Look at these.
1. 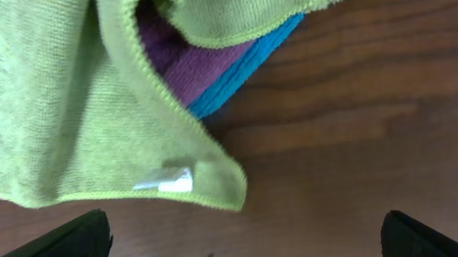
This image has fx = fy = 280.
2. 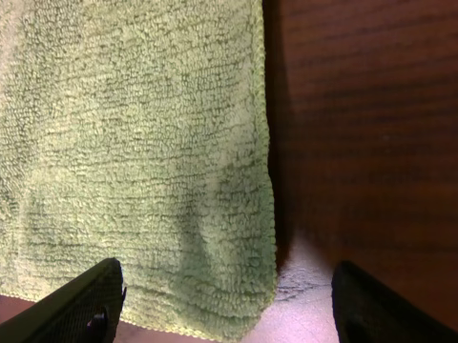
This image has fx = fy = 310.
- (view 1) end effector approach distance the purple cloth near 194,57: 7.7 centimetres
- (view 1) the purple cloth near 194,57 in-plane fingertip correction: left: 2.5 centimetres, up: 4.4 centimetres
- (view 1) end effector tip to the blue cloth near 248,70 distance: 10.2 centimetres
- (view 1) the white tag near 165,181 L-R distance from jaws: left: 4.3 centimetres
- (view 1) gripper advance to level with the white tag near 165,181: 6.0 centimetres
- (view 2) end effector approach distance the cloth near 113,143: 5.0 centimetres
